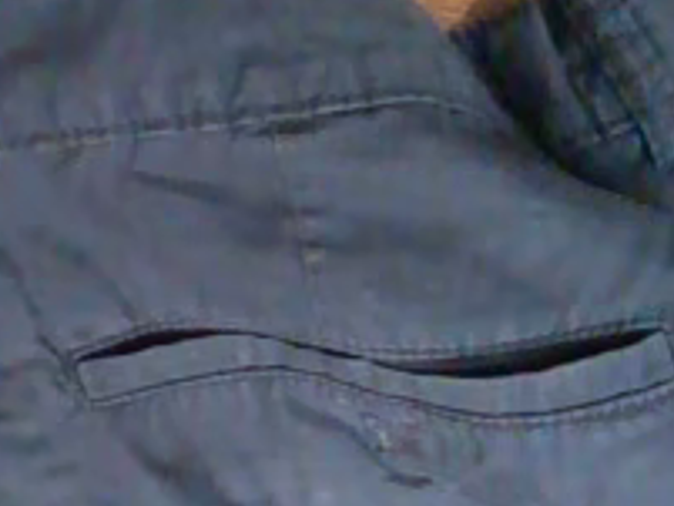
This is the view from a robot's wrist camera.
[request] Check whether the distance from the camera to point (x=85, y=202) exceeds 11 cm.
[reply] yes
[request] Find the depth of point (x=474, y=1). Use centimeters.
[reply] 27.6 cm
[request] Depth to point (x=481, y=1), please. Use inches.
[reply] 10.9 in
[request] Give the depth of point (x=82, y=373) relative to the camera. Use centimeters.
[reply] 25.5 cm
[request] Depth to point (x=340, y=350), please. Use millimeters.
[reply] 238 mm
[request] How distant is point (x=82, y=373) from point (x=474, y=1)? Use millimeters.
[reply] 130 mm
